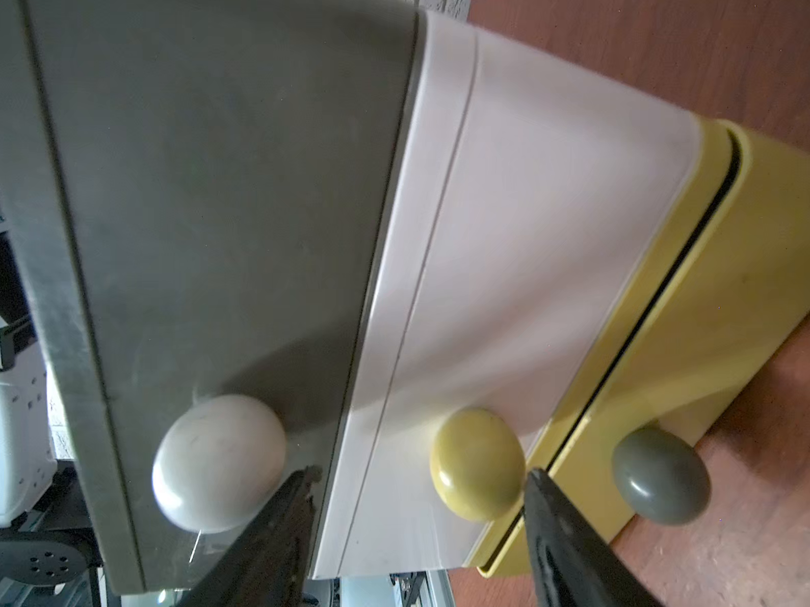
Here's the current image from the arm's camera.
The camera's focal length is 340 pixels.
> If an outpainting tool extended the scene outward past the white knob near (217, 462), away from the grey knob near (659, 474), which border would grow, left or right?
Left.
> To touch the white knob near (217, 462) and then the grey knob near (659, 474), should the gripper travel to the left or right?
Right.
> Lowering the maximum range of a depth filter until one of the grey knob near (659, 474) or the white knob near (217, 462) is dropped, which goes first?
The grey knob.
